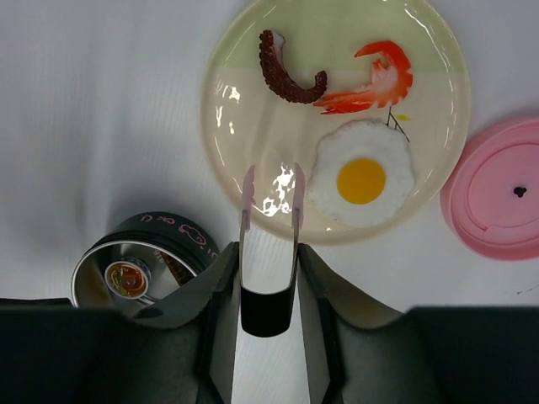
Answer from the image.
[request] What is the depth value of the shrimp?
a) 24.3 centimetres b) 40.3 centimetres c) 66.9 centimetres
[reply] a
[request] In this wrist-cam shot, is the shrimp on the left or the right side of the fingers?
a) left b) right
[reply] b
[request] What's the horizontal offset of the steel lunch box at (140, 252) from the tool tip in this view?
a) right by 12.9 centimetres b) left by 12.9 centimetres
[reply] b
[request] How much reach is still needed along the approach axis to get level with the fried egg?
a) 10.9 centimetres b) 24.9 centimetres c) 16.5 centimetres
[reply] a
[request] How far do the arm's fingertips sit from the pink lid?
a) 15.4 centimetres b) 23.5 centimetres
[reply] b
[request] Along the viewing direction, how far away is the cream plate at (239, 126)?
a) 26.9 centimetres b) 18.7 centimetres c) 13.1 centimetres
[reply] a
[request] How far should the hand move laterally to line up with the cream plate?
a) right by 2.5 centimetres b) left by 2.5 centimetres
[reply] b
